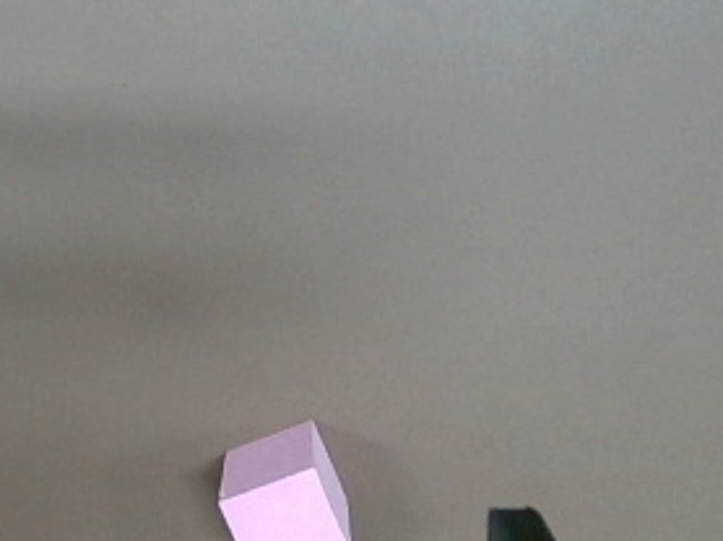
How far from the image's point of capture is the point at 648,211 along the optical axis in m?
0.620

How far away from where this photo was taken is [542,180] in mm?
610

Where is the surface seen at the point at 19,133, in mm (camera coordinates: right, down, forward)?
(-205, -81, 581)

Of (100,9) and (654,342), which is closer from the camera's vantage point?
(100,9)

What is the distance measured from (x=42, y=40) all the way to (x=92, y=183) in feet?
0.295

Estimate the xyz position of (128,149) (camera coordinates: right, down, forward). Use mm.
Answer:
(-139, -72, 588)

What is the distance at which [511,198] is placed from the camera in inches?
24.10

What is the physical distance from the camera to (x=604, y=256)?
626 mm

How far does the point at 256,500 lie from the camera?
0.587 meters

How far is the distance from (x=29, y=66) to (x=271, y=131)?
14.8 cm

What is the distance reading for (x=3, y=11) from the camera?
56.0cm

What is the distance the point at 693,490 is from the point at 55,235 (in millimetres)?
428

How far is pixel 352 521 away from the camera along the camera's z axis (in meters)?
0.663

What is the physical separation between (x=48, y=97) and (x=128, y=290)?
0.127 m

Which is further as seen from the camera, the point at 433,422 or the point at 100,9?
the point at 433,422

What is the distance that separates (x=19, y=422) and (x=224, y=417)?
0.427ft

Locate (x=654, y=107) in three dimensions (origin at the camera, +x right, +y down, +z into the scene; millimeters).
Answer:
(171, -97, 603)

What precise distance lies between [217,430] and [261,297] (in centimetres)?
9.1

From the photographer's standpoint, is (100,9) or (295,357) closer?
(100,9)

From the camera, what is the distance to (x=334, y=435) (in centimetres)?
64.7

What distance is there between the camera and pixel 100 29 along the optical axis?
567 millimetres
